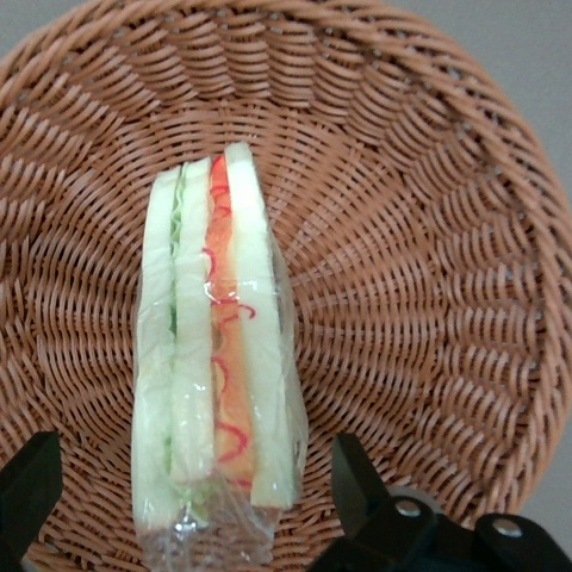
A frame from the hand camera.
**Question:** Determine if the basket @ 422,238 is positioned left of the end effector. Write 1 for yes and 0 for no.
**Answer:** 0

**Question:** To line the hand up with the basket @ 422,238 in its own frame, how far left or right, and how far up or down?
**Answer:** 0.103 m right and 0.067 m up

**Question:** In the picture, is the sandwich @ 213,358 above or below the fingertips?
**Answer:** above

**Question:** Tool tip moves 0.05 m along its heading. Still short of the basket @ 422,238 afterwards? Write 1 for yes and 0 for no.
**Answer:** 1

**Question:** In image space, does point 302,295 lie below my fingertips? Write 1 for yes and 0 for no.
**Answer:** 0

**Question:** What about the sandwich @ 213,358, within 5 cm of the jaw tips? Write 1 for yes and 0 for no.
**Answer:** 1

